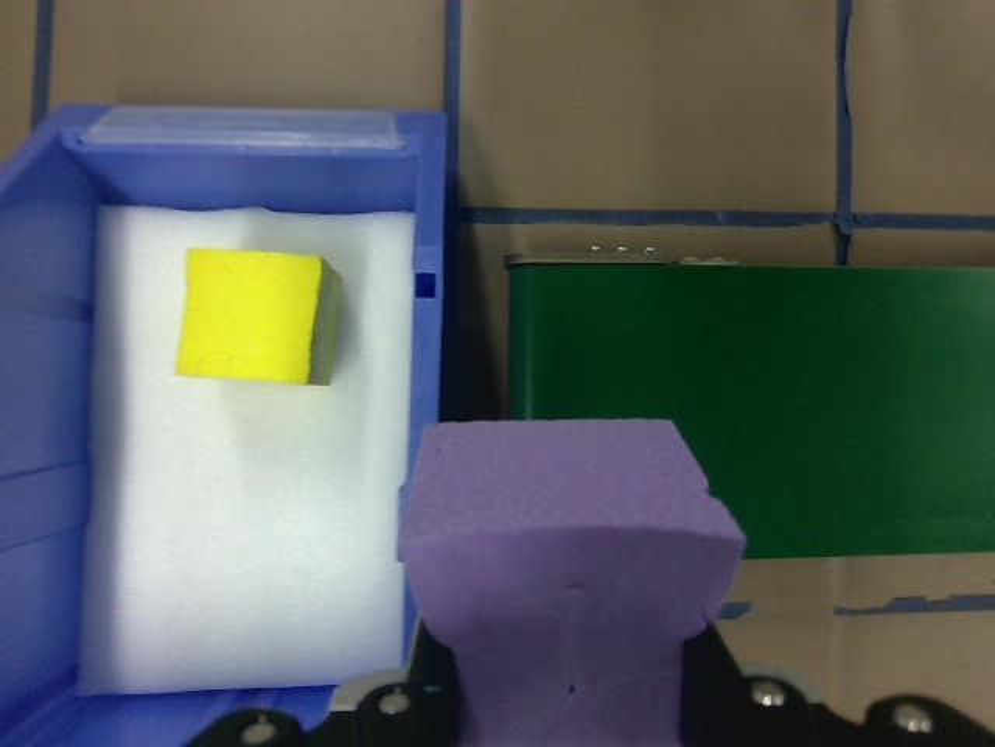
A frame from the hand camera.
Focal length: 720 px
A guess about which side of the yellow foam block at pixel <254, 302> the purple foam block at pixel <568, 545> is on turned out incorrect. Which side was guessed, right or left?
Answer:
left
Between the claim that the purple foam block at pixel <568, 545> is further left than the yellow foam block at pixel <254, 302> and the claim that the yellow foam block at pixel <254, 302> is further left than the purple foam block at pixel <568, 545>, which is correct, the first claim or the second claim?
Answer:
the second claim
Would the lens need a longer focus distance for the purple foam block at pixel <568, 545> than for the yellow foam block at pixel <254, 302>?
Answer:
no
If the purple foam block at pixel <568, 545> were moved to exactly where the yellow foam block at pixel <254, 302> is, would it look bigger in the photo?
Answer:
no
